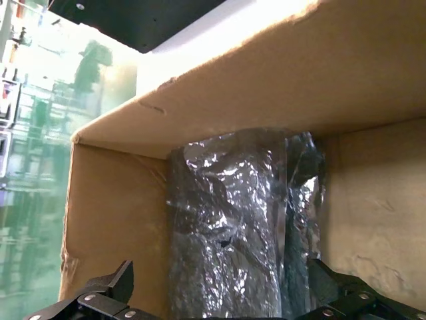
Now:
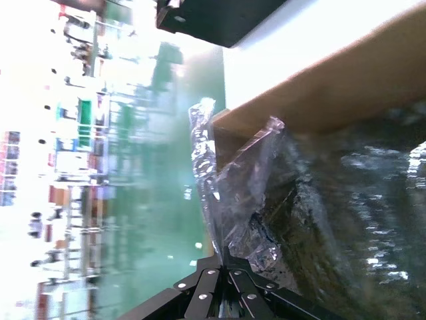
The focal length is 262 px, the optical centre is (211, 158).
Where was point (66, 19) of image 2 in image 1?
out of view
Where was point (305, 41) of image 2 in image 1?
hidden
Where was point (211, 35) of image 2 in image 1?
[121, 34]
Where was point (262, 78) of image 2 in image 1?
hidden
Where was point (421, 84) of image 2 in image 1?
[304, 117]
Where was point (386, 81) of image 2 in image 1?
[271, 108]
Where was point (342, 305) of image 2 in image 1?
out of view
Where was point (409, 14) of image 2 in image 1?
[279, 27]
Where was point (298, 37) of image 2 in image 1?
[208, 52]
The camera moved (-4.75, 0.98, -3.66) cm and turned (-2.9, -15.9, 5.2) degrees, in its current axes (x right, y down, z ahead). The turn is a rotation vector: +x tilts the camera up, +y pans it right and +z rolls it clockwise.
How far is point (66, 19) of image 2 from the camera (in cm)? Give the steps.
Same point in image 1: out of view, so can't triangulate
Estimated depth: about 394.8 cm
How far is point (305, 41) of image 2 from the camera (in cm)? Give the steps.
Same point in image 1: hidden, so can't triangulate
Estimated depth: about 37.3 cm
